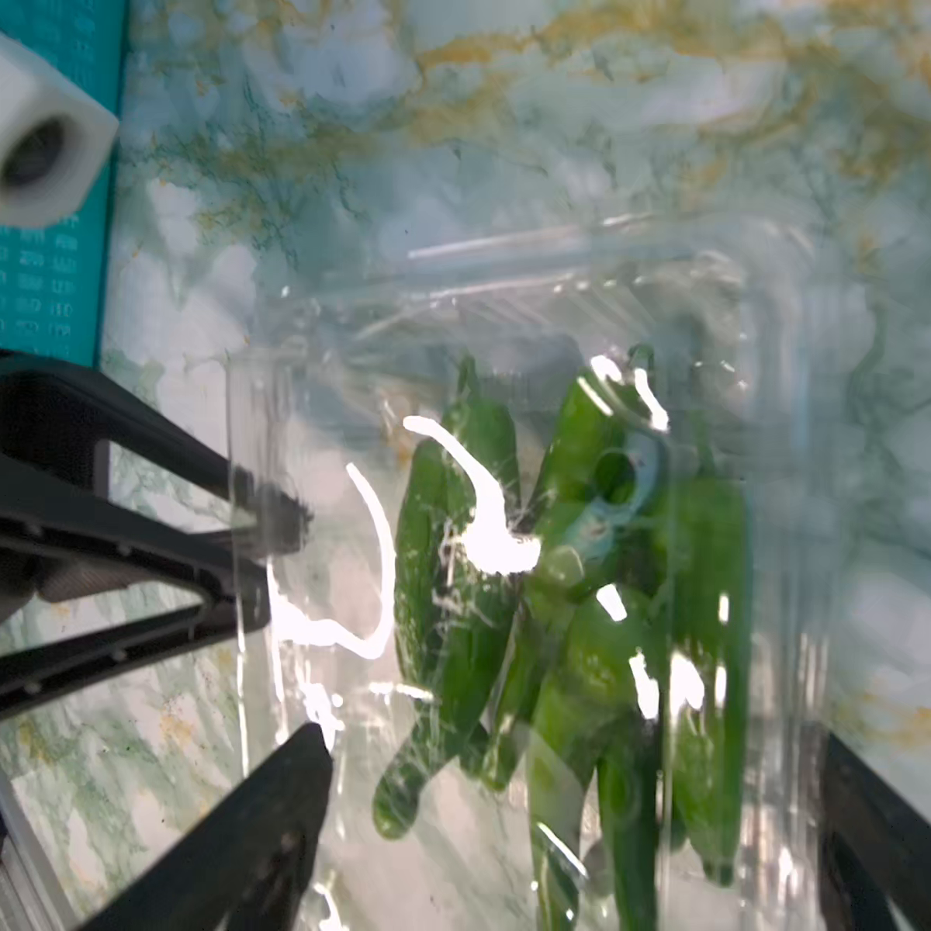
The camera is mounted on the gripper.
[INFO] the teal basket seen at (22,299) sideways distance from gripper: 10 in left
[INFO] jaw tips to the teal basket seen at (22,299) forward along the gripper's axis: 8 in
